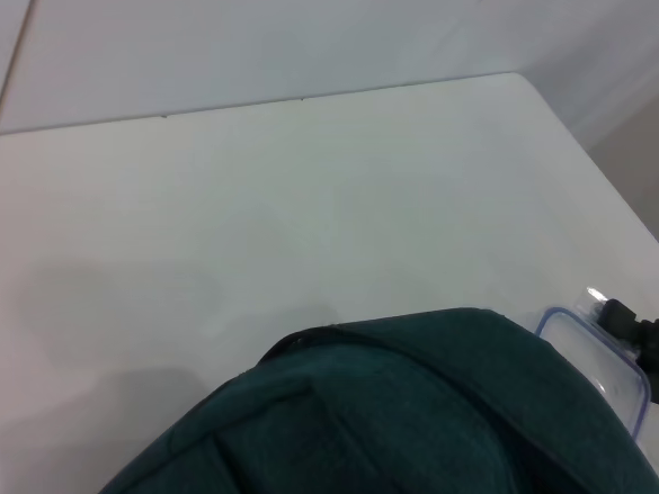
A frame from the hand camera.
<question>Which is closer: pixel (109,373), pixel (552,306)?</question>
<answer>pixel (109,373)</answer>
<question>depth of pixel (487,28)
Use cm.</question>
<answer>63.4 cm</answer>
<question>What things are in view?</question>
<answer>Dark green fabric, a white table, a clear plastic container with a blue rim, a black object and a pale wall</answer>
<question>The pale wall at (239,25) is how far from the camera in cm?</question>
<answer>41.4 cm</answer>
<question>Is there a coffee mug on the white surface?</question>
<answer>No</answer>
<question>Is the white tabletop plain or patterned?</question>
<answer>Plain, with soft shadows on it</answer>
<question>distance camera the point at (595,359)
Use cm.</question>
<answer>58.4 cm</answer>
